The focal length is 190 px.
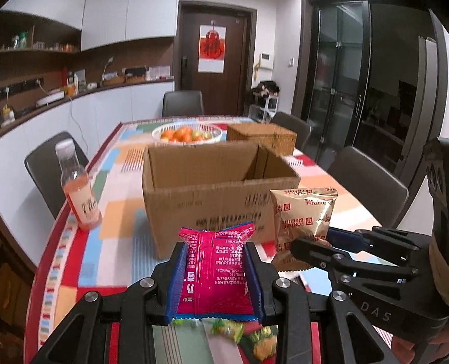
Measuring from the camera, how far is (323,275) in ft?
0.958

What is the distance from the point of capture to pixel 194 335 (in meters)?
0.197

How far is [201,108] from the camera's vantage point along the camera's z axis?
1715 mm

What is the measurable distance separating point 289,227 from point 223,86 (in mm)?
2579

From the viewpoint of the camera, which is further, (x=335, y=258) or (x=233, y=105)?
(x=233, y=105)

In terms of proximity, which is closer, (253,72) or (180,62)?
(180,62)

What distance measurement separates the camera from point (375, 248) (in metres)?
0.127

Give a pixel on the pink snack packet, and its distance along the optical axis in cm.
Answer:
(216, 277), 10.0 cm

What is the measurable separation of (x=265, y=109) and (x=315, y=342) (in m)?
2.293

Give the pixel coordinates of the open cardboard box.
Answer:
[216, 199]

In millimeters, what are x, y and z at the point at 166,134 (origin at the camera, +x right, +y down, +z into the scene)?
(-222, -187, 705)

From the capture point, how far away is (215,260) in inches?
4.19

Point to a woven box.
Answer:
(262,137)

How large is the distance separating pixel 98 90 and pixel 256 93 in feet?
5.964

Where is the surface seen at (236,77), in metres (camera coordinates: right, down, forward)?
(0.177, -1.440, 2.333)

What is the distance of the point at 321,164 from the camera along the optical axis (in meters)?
1.809

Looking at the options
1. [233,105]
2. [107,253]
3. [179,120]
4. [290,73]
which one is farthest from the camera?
[233,105]

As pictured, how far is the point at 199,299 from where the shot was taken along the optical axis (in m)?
0.094

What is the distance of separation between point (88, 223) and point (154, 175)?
18.4cm

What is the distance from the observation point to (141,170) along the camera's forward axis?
56.4 centimetres

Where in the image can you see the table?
(61,277)
